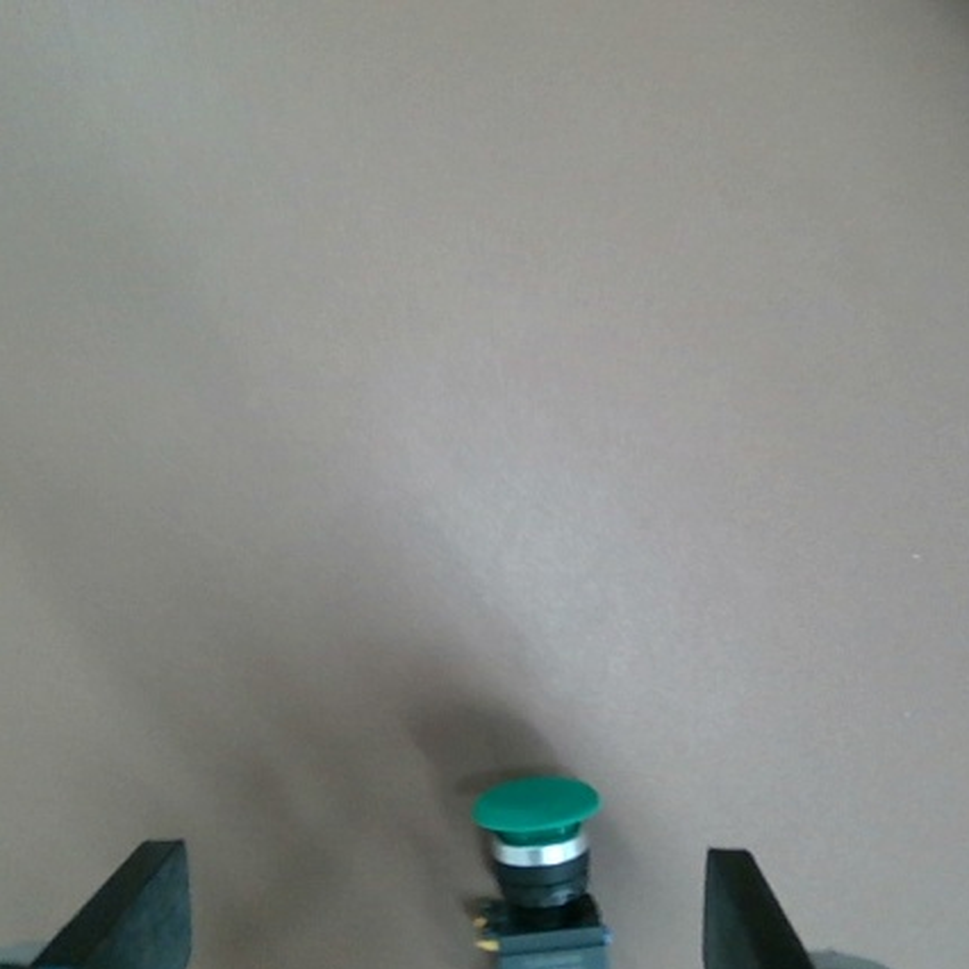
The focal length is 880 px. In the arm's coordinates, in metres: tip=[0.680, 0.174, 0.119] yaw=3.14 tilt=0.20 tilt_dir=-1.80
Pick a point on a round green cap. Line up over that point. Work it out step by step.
Round green cap: pixel (535, 808)
Going straight down, the gripper lands at: (459, 764)
Offset right in the picture: about 0.022 m
Offset up in the picture: about -0.008 m
Picture right, in the arm's axes = (cos(yaw), sin(yaw)) = (cos(3.14), sin(3.14)) = (-1.000, 0.002)
Picture up, in the arm's axes = (-sin(yaw), cos(yaw)) = (-0.002, -1.000)
Move = offset right * picture right + offset up * picture up = 0.022 * (-1.000, 0.002) + (-0.008) * (-0.002, -1.000) = (-0.022, 0.008) m
Target = tip + move = (0.680, 0.174) + (-0.022, 0.008) = (0.658, 0.182) m
Length of the move = sqrt((-0.022)^2 + 0.008^2) = 0.023 m
Lined up before the move (within 0.02 m)? 0.023 >= 0.02, so no
